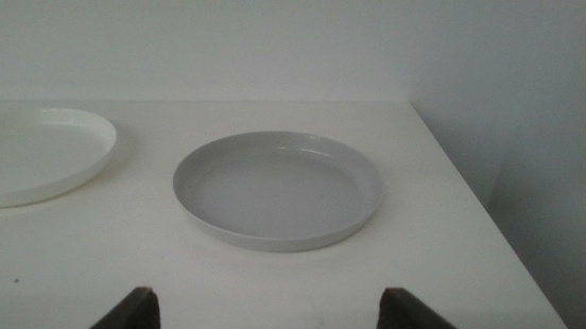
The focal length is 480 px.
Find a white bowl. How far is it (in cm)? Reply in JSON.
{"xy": [15, 154], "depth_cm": 50.1}
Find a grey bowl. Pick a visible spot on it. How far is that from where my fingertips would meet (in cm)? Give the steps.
Where the fingertips would meet: pixel (273, 319), depth ≈ 11.9 cm
Grey bowl: pixel (277, 190), depth ≈ 45.0 cm
Forward = object depth − fingertip depth = 45.0 − 11.9 = 33.1 cm
Right of the fingertips ≈ 2.2 cm
Down from the fingertips ≈ -3.2 cm
Straight-line distance = √(forward² + right² + down²) = √(33.1² + 2.2² + (-3.2)²) = 33.3 cm
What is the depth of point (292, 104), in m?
0.626
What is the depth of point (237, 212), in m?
0.420
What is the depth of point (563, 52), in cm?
54.6
